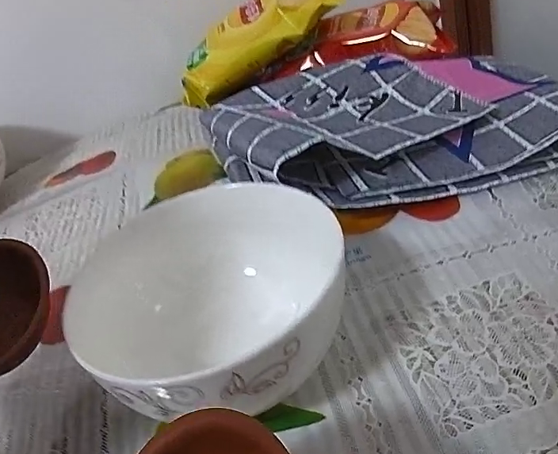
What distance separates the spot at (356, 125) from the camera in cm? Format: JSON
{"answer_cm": 33}

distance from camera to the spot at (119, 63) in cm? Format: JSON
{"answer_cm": 57}

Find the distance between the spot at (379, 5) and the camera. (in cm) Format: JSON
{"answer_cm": 49}

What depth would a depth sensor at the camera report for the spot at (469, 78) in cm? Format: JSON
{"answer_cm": 36}

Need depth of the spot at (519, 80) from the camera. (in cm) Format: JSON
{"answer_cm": 35}

